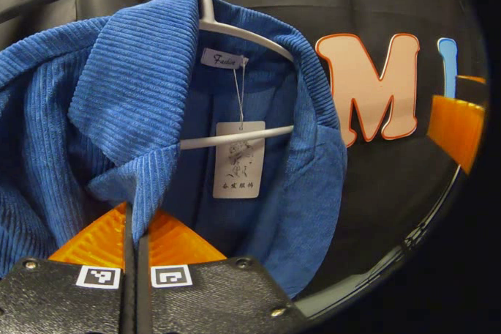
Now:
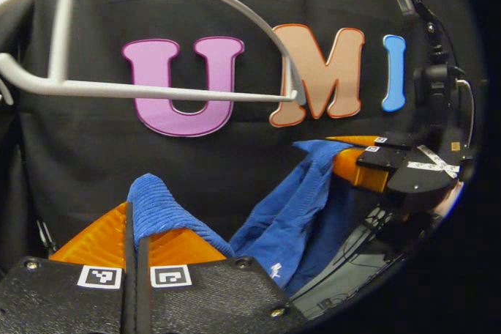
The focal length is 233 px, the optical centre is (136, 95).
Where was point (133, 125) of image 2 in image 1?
hidden
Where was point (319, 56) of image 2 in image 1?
[372, 70]
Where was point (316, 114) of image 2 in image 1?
[368, 136]
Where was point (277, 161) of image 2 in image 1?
hidden
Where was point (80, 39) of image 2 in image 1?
hidden
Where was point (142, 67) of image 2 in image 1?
hidden
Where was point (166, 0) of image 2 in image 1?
hidden
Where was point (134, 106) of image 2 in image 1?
hidden
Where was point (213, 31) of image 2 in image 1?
hidden
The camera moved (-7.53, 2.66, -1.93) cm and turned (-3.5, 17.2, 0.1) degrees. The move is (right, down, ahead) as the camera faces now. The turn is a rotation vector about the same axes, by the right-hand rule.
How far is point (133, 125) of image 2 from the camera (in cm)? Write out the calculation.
In image 1: hidden, so can't triangulate
Depth by eye ≈ 61.3 cm
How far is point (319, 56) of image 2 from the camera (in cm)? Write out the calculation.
In image 1: (372, 70)
Lens distortion: too large to triangulate
Depth by eye ≈ 47.6 cm
